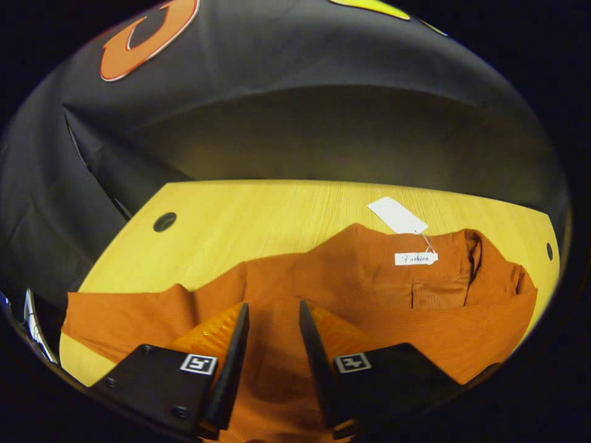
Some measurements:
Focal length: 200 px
- Could you estimate how far the spot at pixel <361, 166> is from the camera?
- About 0.301 meters.
- I'd like the distance from the camera to the rust-orange ribbed-knit garment seen at <371, 296>.
- About 0.167 meters.
- I'm trying to tell which is farther from the camera, the pale wooden table seen at <248, 215> or the spot at pixel <309, 343>.
- The pale wooden table seen at <248, 215>.
- Which of the spot at pixel <430, 232> or the spot at pixel <422, 173> is the shorter distance from the camera?
- The spot at pixel <430, 232>.
- Is the spot at pixel <336, 360> farther from the camera than the spot at pixel <136, 199>, or is it the other way around?
- The spot at pixel <136, 199>.
- Tell me the distance between the camera and the spot at pixel <365, 175>.
- About 0.314 meters.
- How far from the pale wooden table seen at <248, 215> is the spot at pixel <361, 166>?
- About 0.203 meters.
- Kindly provide the distance between the spot at pixel <136, 199> and the rust-orange ribbed-knit garment seen at <371, 296>.
- About 0.665 meters.
